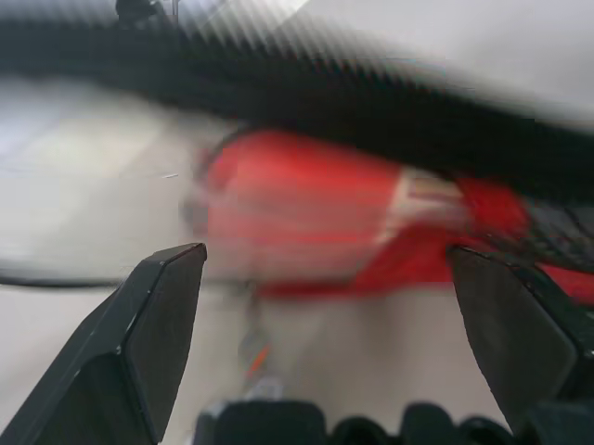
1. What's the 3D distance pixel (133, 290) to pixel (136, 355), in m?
about 0.013 metres
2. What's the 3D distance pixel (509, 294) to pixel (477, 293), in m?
about 0.013 metres
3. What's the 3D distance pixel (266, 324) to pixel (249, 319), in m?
about 0.011 metres
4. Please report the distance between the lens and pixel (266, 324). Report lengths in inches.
about 7.4 inches
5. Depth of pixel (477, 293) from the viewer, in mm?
about 89 millimetres
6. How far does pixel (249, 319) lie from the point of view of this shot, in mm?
about 191 millimetres
